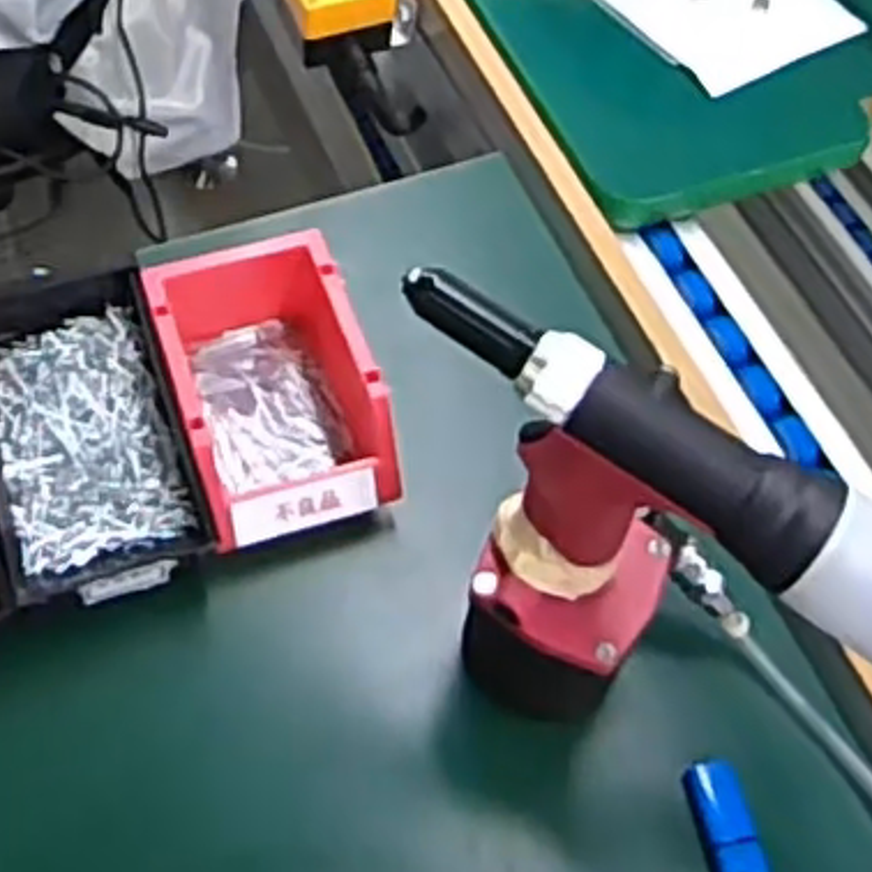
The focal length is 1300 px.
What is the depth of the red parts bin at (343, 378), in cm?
73.3
